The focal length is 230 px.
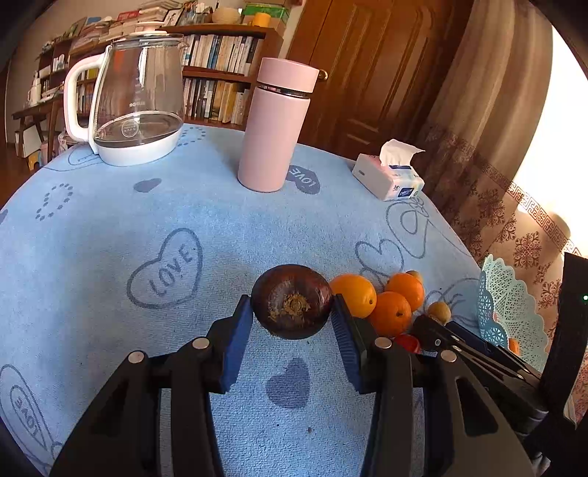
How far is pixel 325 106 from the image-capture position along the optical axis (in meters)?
1.045

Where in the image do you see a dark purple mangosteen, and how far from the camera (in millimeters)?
(292,301), 110 millimeters

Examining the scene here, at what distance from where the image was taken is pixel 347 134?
112.2 centimetres

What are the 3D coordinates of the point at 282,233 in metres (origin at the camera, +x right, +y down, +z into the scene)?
(-0.009, -0.008, 0.229)

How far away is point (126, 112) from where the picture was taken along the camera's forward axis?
20.0 centimetres

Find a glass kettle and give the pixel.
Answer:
[136,99]

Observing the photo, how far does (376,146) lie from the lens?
113.6cm

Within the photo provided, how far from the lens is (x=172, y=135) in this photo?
10.42 inches

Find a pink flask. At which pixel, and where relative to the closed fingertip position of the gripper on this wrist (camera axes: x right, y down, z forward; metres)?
(274, 128), offset (-0.019, -0.157, 0.092)

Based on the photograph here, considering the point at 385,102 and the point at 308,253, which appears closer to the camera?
the point at 308,253

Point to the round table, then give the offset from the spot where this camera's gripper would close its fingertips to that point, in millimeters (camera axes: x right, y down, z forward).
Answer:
(110, 228), offset (-170, -48, 31)

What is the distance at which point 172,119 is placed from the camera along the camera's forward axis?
0.263 m

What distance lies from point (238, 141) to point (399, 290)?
13.56 inches

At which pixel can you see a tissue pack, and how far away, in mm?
[390, 176], 339 mm

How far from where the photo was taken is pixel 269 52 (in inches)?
31.20

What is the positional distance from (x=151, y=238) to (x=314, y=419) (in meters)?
0.193

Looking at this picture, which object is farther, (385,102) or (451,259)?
(385,102)

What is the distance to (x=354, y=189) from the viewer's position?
356mm

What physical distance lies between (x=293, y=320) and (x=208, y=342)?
0.152 ft

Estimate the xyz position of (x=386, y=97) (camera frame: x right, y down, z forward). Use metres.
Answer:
(0.507, -0.780, 0.952)

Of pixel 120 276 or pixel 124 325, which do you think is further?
pixel 120 276

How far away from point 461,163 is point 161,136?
982mm
